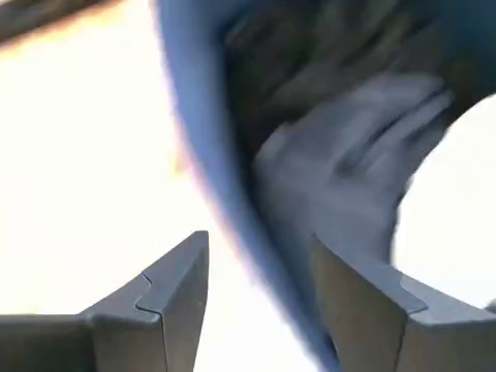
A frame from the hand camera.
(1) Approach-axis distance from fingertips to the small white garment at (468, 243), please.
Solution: ~11 cm
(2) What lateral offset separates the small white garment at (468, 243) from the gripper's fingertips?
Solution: right: 16 cm
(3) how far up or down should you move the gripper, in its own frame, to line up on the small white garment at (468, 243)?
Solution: down: 6 cm
